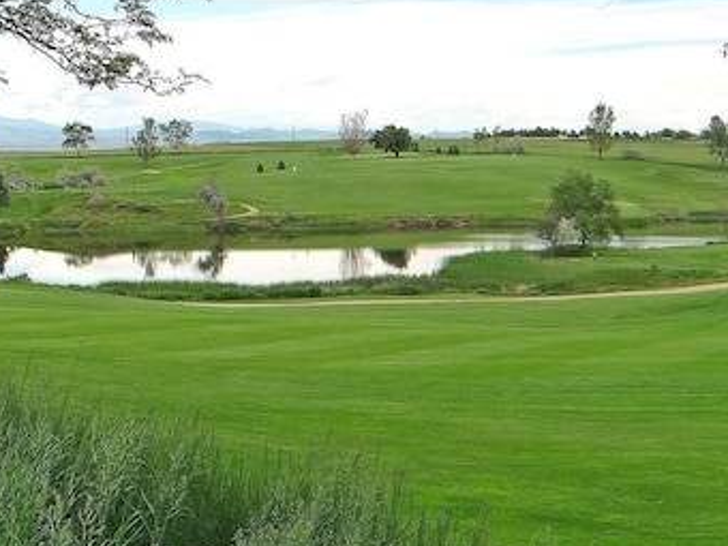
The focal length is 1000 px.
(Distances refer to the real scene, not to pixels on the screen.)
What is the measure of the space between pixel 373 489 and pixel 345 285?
140ft

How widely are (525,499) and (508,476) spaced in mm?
657

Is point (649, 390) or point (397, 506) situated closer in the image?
point (397, 506)

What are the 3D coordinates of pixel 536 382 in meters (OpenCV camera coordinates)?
(2.32, 1.47, 13.92)

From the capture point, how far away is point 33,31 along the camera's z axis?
36.1ft

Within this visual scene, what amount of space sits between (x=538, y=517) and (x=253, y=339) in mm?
12232

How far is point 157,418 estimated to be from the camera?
744 cm

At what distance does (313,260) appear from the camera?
62033 millimetres

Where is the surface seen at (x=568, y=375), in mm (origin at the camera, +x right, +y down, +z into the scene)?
(2918, 1467, 14779)

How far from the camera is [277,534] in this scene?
4.30 meters

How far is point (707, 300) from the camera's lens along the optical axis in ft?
105

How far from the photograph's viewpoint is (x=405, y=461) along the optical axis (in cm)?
827

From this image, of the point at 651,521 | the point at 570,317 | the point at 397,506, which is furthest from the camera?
the point at 570,317

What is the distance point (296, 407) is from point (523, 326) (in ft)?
49.3

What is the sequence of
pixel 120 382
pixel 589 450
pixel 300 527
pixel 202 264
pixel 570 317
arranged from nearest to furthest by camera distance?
pixel 300 527 < pixel 589 450 < pixel 120 382 < pixel 570 317 < pixel 202 264

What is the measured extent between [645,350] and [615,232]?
47323 millimetres

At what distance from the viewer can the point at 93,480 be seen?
4.99m

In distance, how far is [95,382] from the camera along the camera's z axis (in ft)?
38.1

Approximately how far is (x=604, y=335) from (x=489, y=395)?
9.67 metres

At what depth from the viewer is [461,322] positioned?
25.1 metres

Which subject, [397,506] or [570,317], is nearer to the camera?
[397,506]

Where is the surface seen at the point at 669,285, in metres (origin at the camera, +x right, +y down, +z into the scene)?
(13.43, 0.53, 45.68)

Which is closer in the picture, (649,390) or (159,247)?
(649,390)
